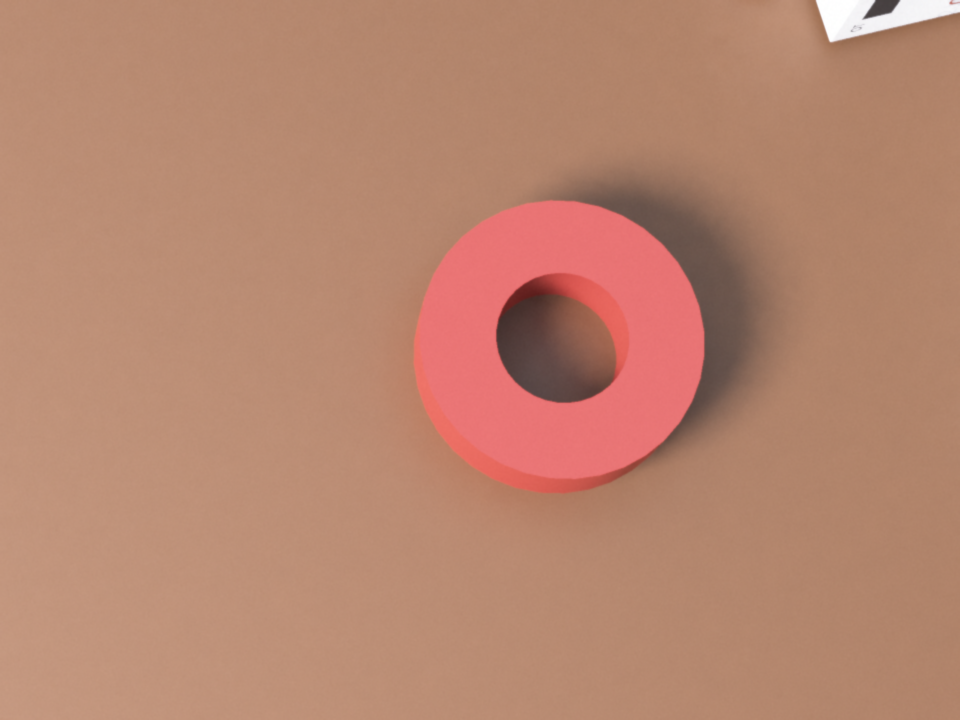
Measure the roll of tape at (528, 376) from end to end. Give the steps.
Real size ≈ 7.0 cm
Endpoints: (460, 455), (652, 236)
Size in pixels = √((652 - 460)² + (455 - 236)²) = 291 px
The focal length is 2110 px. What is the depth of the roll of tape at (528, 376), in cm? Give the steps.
Depth = focal length × real size / size in pixels = 2110 × 7.0 / 291 = 50.8 cm
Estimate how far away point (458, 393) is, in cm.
49.6
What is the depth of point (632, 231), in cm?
51.0
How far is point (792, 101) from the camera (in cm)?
54.3
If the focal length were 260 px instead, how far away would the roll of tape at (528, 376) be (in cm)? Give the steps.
Depth = focal length × real size / size in pixels = 260 × 7.0 / 291 = 6.3 cm
